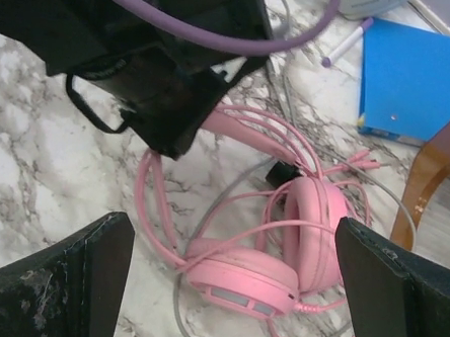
### Can u tell how long the ear cup at (240,279) is
A. 84 mm
B. 50 mm
A.

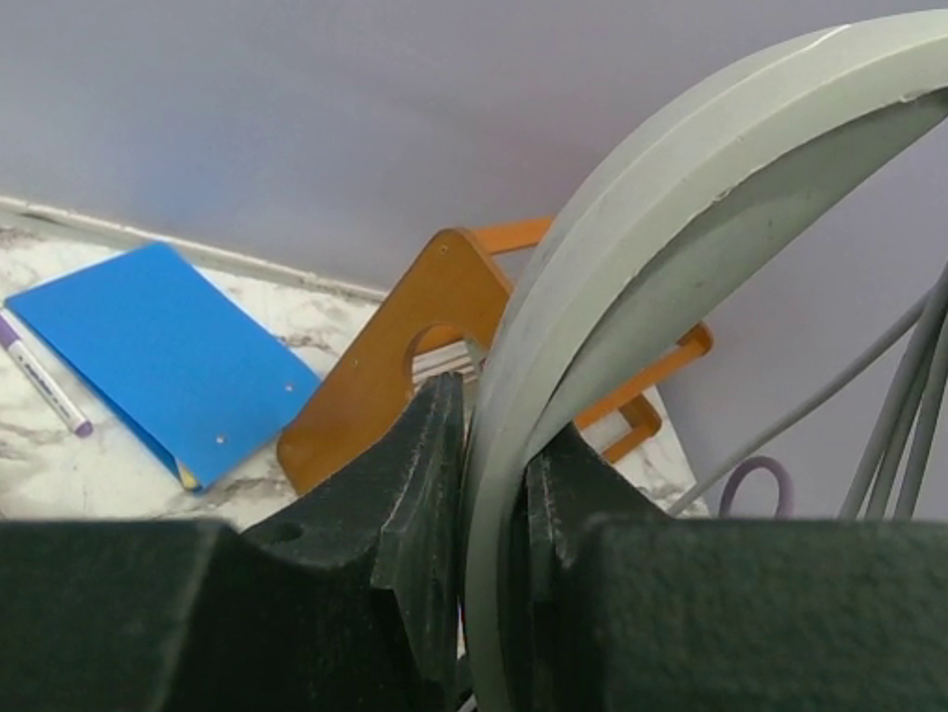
### Can u tell how long the blue folder is
A. 226 mm
B. 1050 mm
C. 105 mm
D. 487 mm
A.

